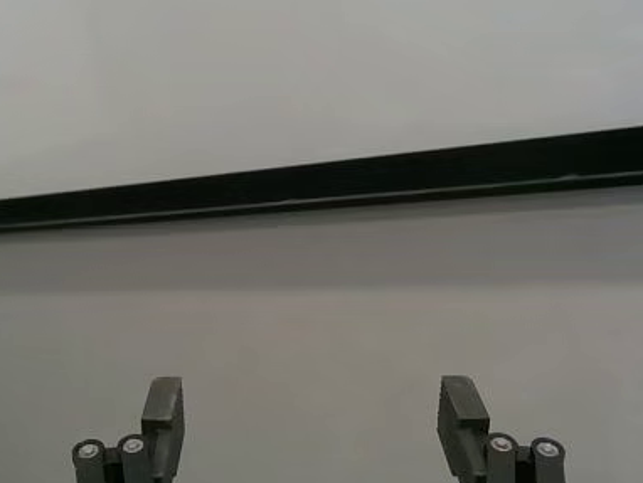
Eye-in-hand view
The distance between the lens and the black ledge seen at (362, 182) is 80.5 cm.
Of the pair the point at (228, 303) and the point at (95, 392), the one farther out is the point at (95, 392).
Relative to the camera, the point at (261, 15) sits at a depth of 78.3 cm.
